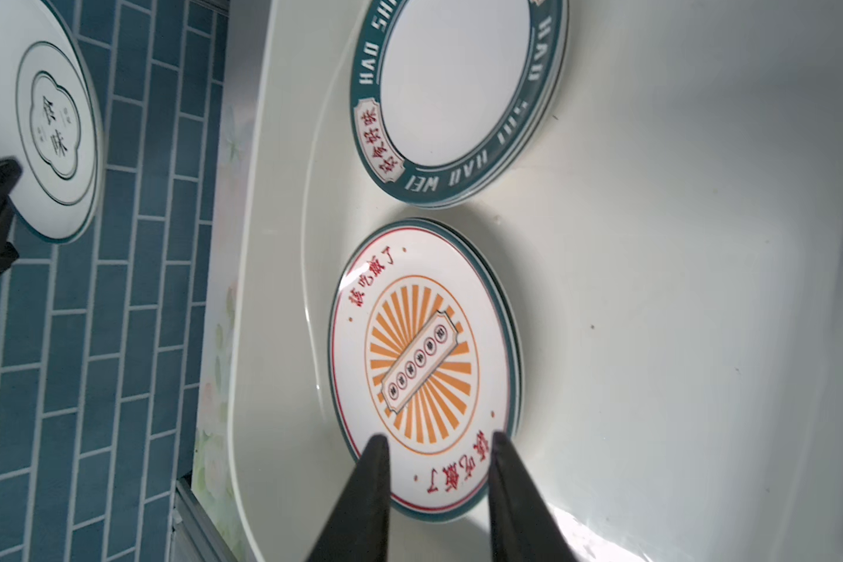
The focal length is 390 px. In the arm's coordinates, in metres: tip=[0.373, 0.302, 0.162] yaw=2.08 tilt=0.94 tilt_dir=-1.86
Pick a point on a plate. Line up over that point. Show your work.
Plate: at (463, 31)
Spot straight below the gripper: (624, 367)
Offset right in the image ≈ -0.076 m
Offset up in the image ≈ 0.192 m
Image right, in the arm's axes = (cos(yaw), sin(yaw)) = (cos(2.08), sin(2.08)) = (-0.487, 0.873)
Image up, in the arm's axes = (-sin(yaw), cos(yaw)) = (-0.873, -0.487)
Move = offset right × image right + offset up × image up = -0.076 × (-0.487, 0.873) + 0.192 × (-0.873, -0.487) = (-0.131, -0.160) m
New position = tip + move = (0.373, 0.302) + (-0.131, -0.160) = (0.242, 0.142) m
Length of the move = √((-0.131)² + (-0.160)²) = 0.207 m
Lined up before the move (within 0.02 m)? 0.207 ≥ 0.02, so no
